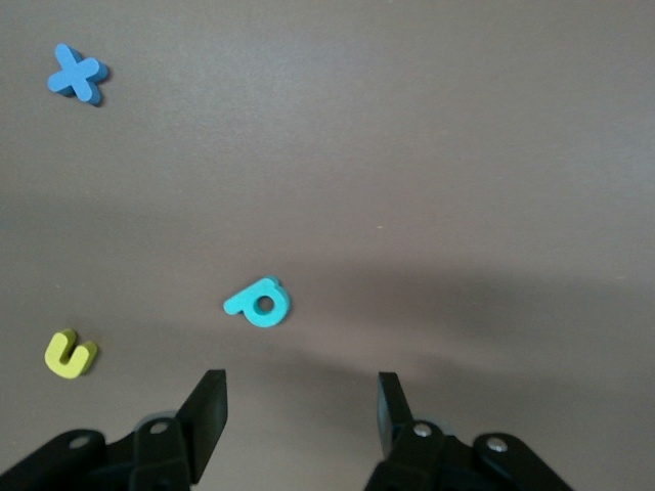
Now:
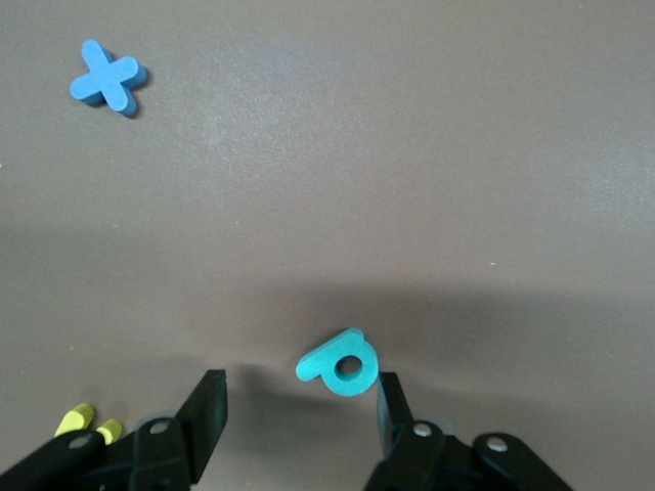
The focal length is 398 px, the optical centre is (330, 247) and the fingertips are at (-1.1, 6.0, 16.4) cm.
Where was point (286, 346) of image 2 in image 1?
[217, 288]
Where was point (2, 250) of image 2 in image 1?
[2, 209]
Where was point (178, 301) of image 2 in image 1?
[137, 251]
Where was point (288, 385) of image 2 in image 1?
[217, 318]
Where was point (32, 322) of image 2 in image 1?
[27, 266]
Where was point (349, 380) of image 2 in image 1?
[264, 314]
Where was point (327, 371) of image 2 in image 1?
[247, 307]
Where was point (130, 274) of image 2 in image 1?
[100, 230]
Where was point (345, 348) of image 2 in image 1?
[261, 290]
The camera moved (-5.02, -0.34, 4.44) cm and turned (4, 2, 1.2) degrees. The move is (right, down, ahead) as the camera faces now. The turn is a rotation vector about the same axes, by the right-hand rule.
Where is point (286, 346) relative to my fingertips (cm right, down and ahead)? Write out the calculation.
Match in image 1: (217, 288)
Lens distortion: small
Without the rotation = (217, 288) rotated by (-4, -2, -1.2) degrees = (202, 319)
Parallax in x = 202 − 286 = -84 px
Pixels from centre = 202 − 330 = -128 px
Depth = (focal length × move right − pixels from centre × move ahead) ÷ parallax = (398 × (-5.02) − (-128) × 4.44) ÷ (-84) = (-1997.96 − (-568.32)) ÷ (-84) = -1429.64 ÷ (-84) = 17.0 cm
Right of the camera = (x − centre x) × depth ÷ focal length = (286 − 330) × 17.0 ÷ 398 = -1.9 cm
Down from the camera = (y − centre y) × depth ÷ focal length = (346 − 247) × 17.0 ÷ 398 = 4.2 cm
Offset = (right, down, depth) − fingertips = (-1.9, 4.2, 17.0) − (-1.1, 6.0, 16.4) = (-0.8, -1.8, 0.6) cm
Between the fingers? maybe
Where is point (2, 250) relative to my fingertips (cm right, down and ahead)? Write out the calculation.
Match in image 1: (2, 209)
Lens distortion: small, but there's too little parallax to triangulate reliably
Depth by eye ≈ 17.6 cm
Right of the camera ≈ -14.7 cm
Down from the camera ≈ 0.1 cm
Offset = (right, down, depth) − fingertips = (-14.7, 0.1, 17.6) − (-1.1, 6.0, 16.4) = (-13.6, -5.9, 1.2) cm
Between the fingers? no
